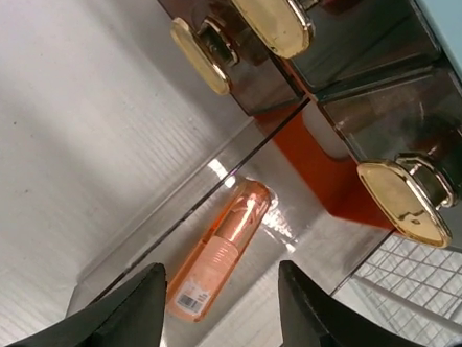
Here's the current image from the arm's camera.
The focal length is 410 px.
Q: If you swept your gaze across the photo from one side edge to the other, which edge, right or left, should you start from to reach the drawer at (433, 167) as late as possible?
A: left
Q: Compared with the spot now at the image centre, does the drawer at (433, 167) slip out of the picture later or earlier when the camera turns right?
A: later
